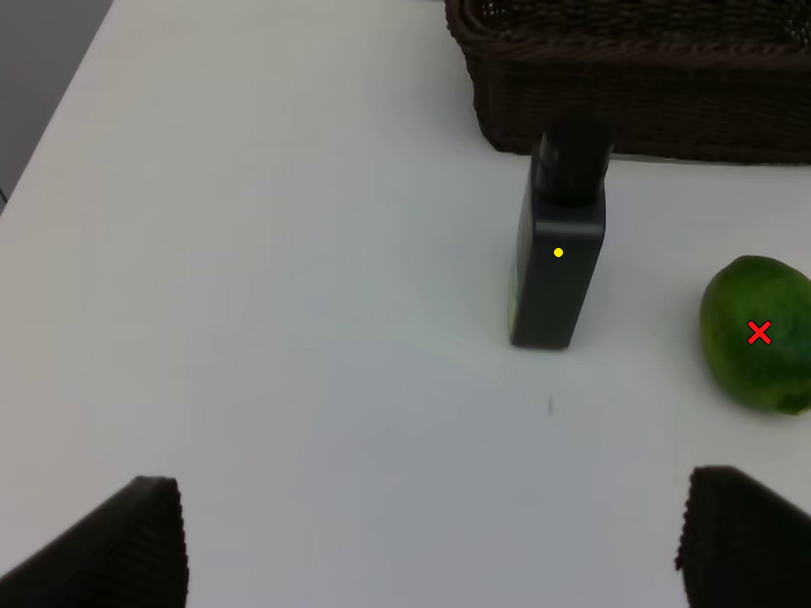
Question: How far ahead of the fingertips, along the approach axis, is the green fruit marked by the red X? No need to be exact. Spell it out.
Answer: twenty-four centimetres

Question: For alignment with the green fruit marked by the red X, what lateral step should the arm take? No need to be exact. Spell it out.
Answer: right: seventeen centimetres

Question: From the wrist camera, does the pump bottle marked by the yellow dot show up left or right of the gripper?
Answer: right

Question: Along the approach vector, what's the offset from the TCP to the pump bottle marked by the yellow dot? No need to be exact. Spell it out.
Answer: twenty-four centimetres

